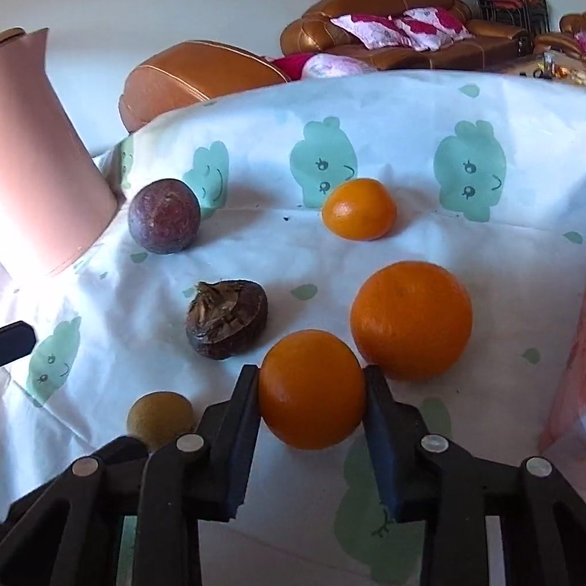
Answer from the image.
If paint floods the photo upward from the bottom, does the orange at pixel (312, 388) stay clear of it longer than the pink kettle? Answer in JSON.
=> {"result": "no"}
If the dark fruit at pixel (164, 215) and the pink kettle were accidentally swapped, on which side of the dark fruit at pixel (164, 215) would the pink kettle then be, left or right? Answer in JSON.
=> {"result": "right"}
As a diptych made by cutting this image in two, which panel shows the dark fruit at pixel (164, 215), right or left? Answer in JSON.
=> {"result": "left"}
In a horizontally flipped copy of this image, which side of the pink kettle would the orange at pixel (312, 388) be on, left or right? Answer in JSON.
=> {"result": "left"}
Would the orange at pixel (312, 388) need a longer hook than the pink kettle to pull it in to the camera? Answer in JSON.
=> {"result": "no"}
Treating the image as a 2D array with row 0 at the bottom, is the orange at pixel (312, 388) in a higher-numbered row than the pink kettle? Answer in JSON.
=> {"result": "no"}
